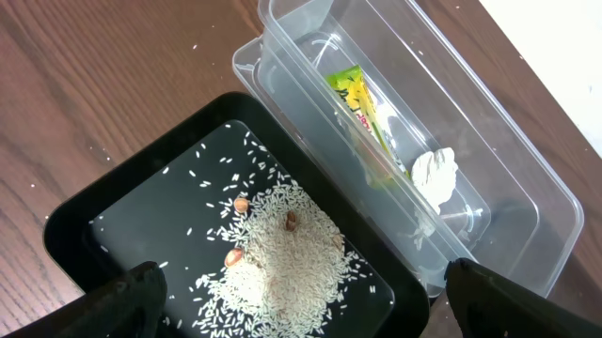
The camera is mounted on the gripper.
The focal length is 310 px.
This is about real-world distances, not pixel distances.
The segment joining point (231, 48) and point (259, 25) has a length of 5 cm.
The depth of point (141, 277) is 8 cm.
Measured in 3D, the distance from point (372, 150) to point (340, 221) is 10 cm.
